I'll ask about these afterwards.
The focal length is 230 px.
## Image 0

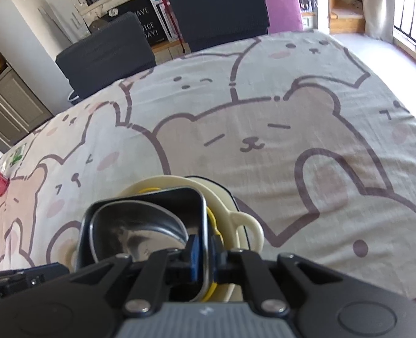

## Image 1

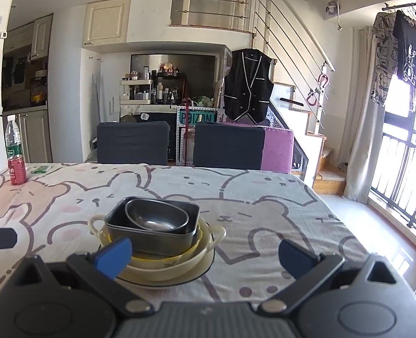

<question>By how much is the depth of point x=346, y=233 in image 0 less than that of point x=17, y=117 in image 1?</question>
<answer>177 cm.</answer>
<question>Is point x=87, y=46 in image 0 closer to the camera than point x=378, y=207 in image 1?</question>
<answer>Yes.</answer>
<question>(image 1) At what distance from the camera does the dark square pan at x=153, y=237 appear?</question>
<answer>29 cm.</answer>
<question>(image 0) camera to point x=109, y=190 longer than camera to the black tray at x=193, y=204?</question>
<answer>Yes.</answer>
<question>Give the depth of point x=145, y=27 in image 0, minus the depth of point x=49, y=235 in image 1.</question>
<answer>129 cm.</answer>
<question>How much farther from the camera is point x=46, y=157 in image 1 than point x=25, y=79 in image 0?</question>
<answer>60 cm.</answer>
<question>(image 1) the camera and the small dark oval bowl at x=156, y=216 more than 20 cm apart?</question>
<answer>Yes.</answer>
